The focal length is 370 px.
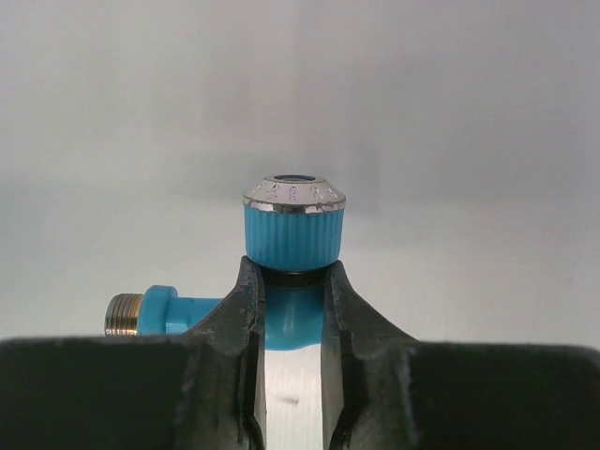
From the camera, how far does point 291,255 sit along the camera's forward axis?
12.6 centimetres

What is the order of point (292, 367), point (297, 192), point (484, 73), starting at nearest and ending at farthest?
point (297, 192) → point (484, 73) → point (292, 367)

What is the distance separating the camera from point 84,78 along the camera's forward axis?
23.1 centimetres

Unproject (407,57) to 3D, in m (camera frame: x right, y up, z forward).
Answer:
(0.061, 0.098, 0.214)

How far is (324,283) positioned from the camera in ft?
0.37

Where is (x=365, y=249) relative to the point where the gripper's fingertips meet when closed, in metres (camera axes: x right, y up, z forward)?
(0.040, 0.001, 0.076)

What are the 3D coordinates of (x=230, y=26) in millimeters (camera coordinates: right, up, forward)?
(-44, 120, 221)

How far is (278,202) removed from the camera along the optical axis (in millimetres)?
124

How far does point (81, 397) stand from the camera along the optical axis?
3.1 centimetres

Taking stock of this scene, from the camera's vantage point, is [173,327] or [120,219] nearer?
[173,327]

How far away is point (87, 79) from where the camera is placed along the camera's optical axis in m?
0.23

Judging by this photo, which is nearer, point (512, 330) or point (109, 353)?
point (109, 353)

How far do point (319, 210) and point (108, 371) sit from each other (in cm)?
9.6

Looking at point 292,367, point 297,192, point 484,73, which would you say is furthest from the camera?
point 292,367

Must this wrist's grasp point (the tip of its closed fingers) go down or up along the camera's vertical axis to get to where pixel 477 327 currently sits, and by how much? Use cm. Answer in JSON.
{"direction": "down", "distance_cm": 4.6}

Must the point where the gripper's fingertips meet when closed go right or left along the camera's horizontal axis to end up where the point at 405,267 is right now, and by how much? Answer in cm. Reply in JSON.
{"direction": "right", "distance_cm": 6.5}

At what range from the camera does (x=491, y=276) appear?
0.723 feet

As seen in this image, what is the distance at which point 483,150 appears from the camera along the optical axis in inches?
8.45

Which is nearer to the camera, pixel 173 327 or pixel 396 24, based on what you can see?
pixel 173 327

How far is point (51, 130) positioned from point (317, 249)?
0.697ft

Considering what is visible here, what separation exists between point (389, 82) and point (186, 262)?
16.8cm

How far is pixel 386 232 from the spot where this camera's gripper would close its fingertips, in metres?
0.09

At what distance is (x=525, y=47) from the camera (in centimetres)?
20.8

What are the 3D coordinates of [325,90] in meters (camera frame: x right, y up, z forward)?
(0.014, 0.081, 0.219)

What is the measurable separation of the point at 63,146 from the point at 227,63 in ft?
0.40

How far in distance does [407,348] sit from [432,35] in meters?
0.22

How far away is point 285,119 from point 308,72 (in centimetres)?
3.1
